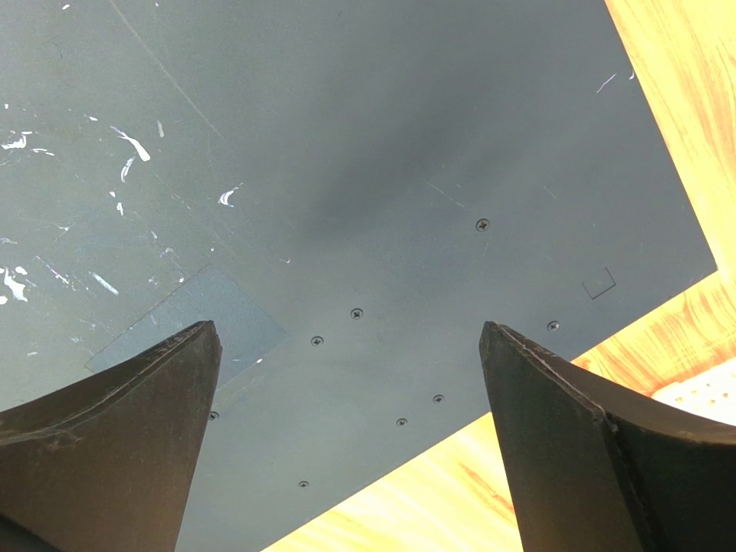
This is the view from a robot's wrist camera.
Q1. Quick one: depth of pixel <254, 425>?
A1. 25.2 cm.

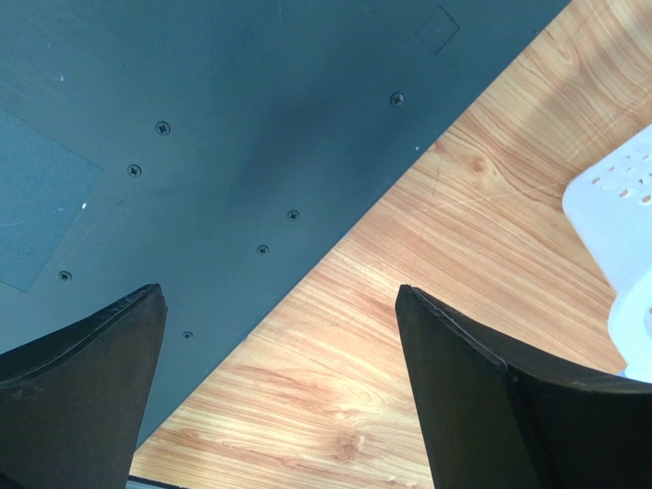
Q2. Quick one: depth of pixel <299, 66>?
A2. 17.2 cm.

